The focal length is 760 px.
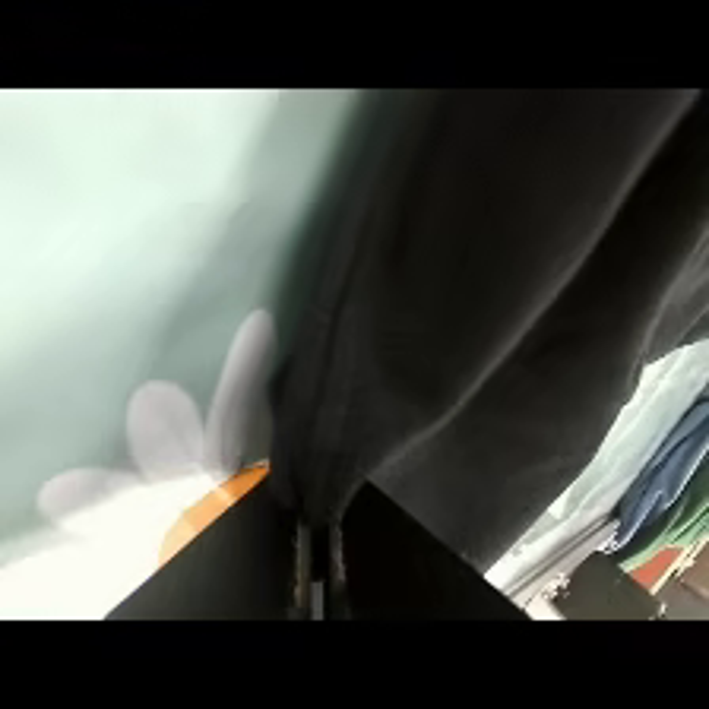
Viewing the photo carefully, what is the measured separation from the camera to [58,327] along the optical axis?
0.112 m

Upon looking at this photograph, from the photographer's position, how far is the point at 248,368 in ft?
0.495

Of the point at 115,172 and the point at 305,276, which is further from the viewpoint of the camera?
the point at 305,276

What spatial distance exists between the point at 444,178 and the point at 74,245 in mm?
77

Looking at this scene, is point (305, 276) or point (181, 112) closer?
point (181, 112)

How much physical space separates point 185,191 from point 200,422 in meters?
0.053

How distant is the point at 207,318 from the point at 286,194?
25 mm

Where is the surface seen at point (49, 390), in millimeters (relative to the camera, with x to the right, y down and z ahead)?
(-44, 4, 118)

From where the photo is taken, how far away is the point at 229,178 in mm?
118

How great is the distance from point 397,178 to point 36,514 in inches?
3.57

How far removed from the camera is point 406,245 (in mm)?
158

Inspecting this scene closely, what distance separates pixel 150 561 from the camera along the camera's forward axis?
0.168 m

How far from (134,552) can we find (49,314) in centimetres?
6.9

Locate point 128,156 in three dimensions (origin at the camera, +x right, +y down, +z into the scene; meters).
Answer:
(-0.027, -0.029, 0.103)

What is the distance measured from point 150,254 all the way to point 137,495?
57 millimetres

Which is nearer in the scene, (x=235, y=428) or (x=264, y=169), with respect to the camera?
(x=264, y=169)

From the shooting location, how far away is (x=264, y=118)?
4.55 inches

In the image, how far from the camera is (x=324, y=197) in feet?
0.443

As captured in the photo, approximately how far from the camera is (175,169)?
0.359 ft

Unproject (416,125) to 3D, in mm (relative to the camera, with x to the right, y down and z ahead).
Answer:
(16, -45, 141)

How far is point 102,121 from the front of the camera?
3.83 inches
